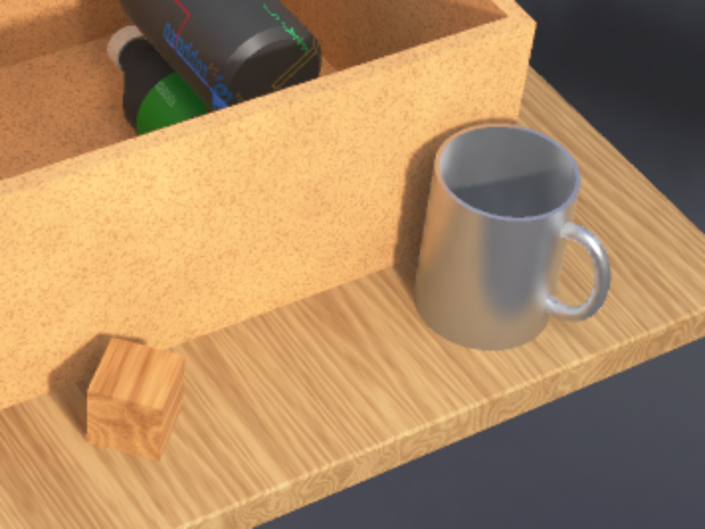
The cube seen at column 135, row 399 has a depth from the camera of 4 ft.
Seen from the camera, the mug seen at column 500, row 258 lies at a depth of 4 ft.
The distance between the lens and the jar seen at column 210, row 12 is 5 ft.
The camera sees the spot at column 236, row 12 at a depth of 5 ft.
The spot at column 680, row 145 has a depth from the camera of 9 ft.
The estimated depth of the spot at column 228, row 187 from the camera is 4 ft.
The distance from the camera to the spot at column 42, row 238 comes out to 4 ft.
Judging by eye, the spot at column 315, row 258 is 5 ft from the camera.
